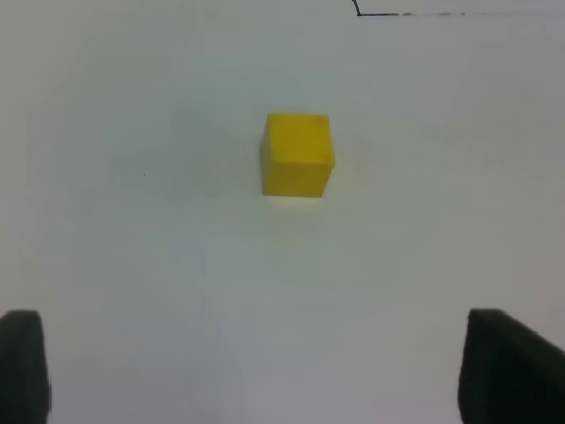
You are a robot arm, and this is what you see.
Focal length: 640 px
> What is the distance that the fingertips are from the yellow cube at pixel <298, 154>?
269 mm
